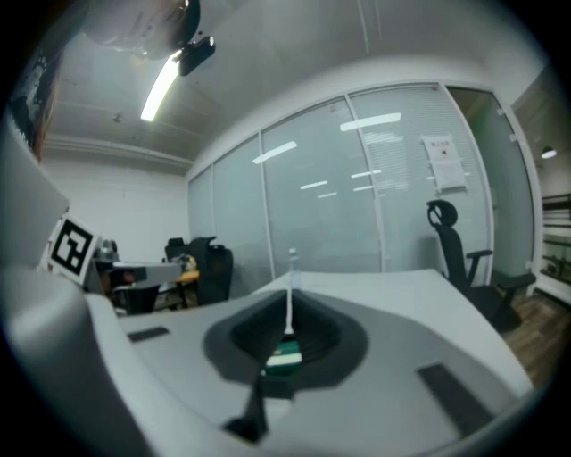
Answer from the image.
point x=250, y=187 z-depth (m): 1.60
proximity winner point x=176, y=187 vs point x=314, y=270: point x=314, y=270
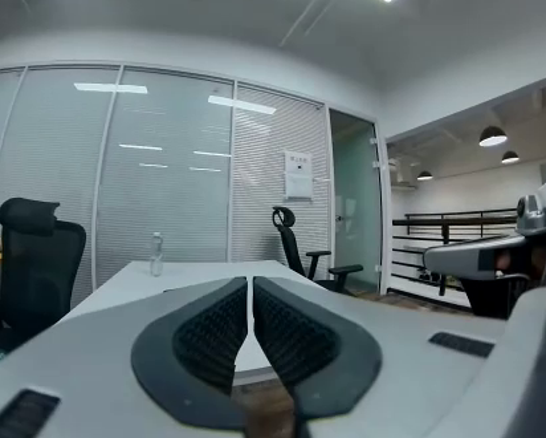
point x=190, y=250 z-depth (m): 1.53
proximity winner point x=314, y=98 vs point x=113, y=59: point x=113, y=59
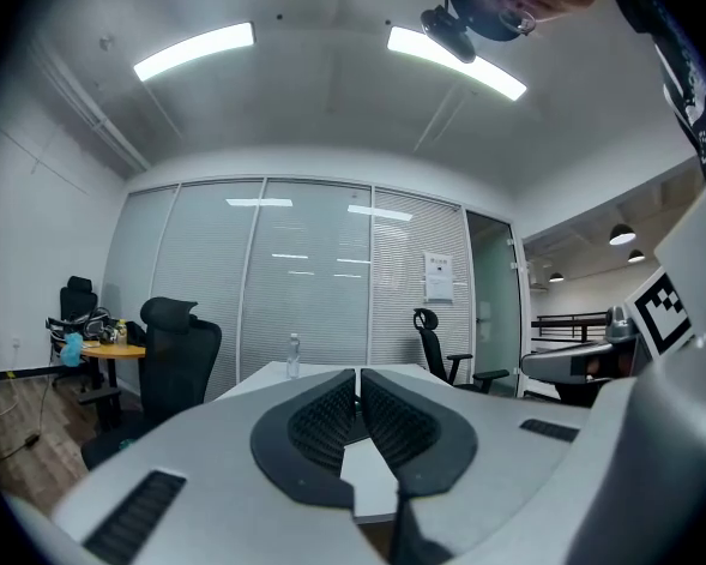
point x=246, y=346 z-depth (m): 1.32
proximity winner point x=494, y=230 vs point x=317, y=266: point x=317, y=266
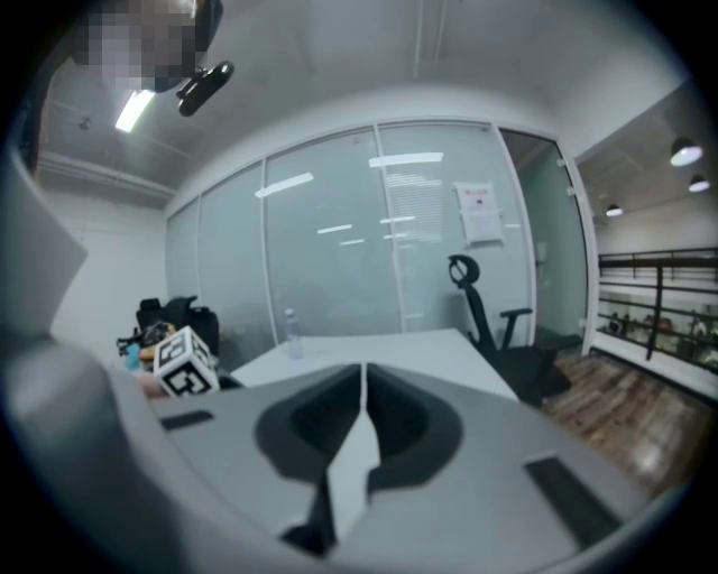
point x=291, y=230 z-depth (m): 1.29
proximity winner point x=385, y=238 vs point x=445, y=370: point x=445, y=370
